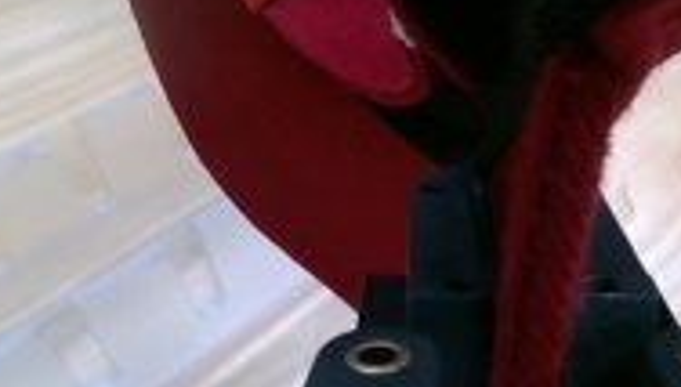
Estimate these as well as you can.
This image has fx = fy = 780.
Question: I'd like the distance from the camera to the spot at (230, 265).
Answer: About 250 millimetres.

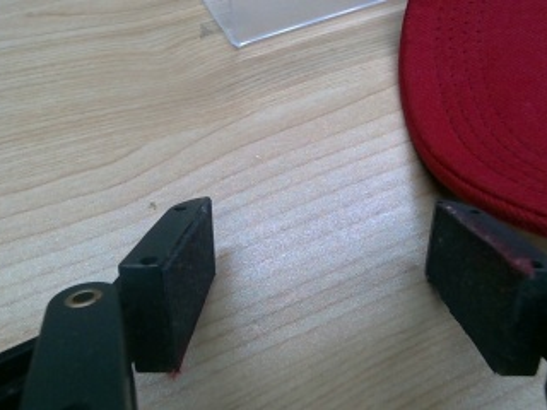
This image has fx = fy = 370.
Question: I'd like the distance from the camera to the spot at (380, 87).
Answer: About 142 millimetres.

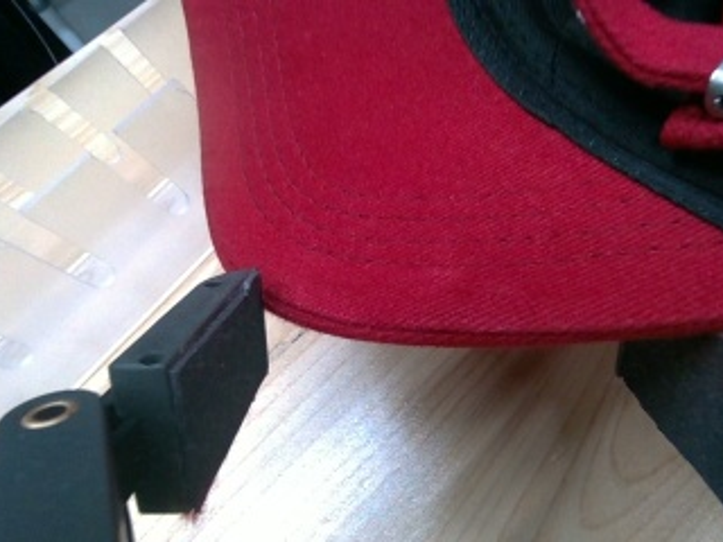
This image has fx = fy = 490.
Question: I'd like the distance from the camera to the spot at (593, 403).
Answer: About 135 millimetres.

